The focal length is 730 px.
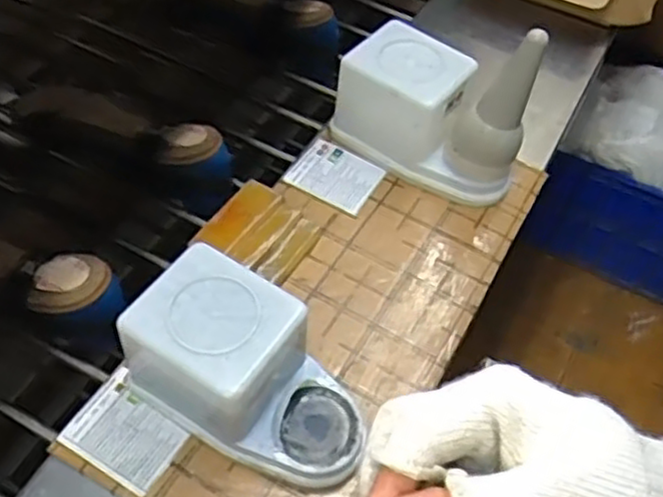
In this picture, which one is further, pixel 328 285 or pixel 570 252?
pixel 570 252

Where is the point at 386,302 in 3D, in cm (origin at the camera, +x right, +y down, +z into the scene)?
(5.0, 5.0, 67.3)

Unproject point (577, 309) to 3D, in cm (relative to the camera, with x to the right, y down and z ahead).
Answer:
(55.1, 13.7, 163.2)

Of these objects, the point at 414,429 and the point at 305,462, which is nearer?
the point at 414,429

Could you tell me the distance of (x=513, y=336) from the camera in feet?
5.16

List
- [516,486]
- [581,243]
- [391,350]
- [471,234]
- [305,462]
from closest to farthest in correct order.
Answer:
[516,486] < [305,462] < [391,350] < [471,234] < [581,243]

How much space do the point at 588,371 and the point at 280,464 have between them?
1.23 m

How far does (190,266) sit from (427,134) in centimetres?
28.7

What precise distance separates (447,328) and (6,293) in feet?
1.29

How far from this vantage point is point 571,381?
5.361 ft

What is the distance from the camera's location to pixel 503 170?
2.387ft

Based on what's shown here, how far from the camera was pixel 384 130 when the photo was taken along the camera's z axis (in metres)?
0.74

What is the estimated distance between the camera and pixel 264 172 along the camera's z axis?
1169 mm

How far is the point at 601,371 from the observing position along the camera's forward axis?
1618mm

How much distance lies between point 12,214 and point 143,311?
565 millimetres

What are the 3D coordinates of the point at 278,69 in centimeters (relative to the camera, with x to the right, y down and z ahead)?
(-6.9, -23.5, 95.5)

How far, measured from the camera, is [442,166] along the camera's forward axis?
0.73m

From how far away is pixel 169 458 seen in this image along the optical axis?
57.3 cm

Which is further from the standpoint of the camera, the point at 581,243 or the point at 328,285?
the point at 581,243

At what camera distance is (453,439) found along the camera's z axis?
272mm

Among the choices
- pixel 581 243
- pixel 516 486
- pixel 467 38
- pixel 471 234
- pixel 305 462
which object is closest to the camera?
pixel 516 486

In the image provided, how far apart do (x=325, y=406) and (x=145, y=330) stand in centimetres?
15.7

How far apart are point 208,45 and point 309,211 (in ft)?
1.18
